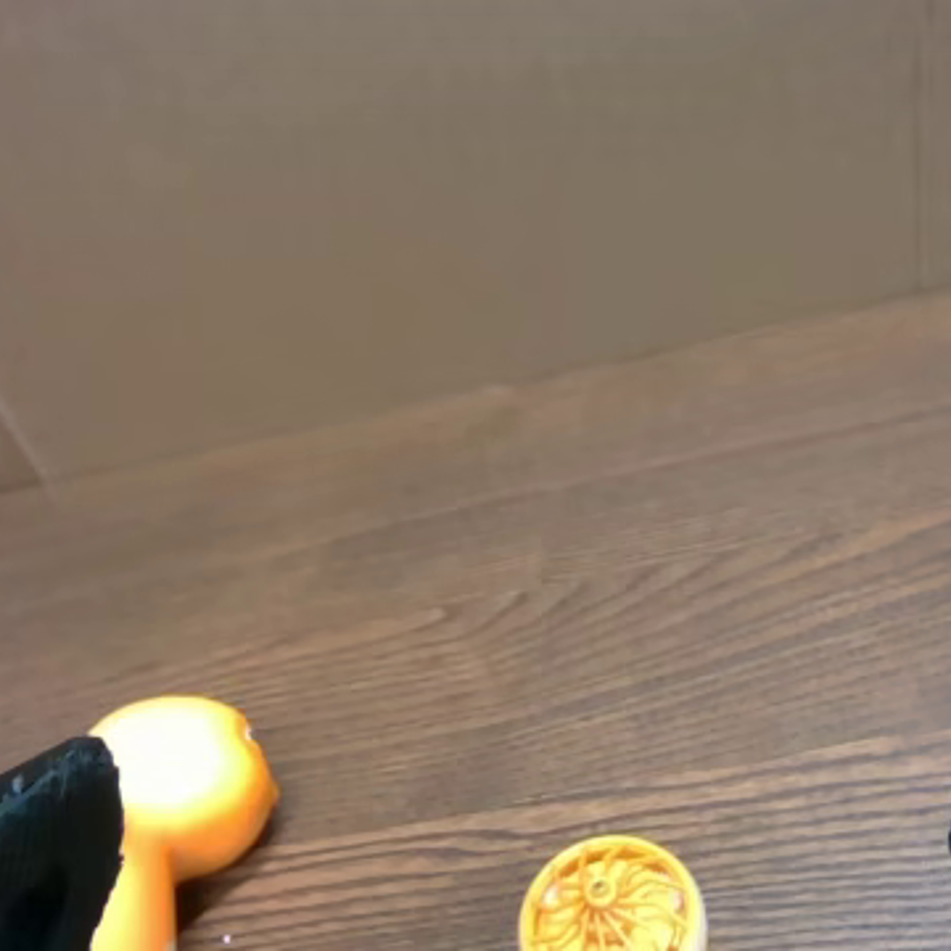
Left or right of the gripper: the yellow disc at x=614, y=894?
right
In the wrist camera, up or down from the end effector centerline, how far is the yellow disc at x=614, y=894? Roughly is fine.
14 centimetres down
find the forward offset of the yellow disc at x=614, y=894 from the fingertips along the gripper's axis
Roughly is fine.
9 centimetres
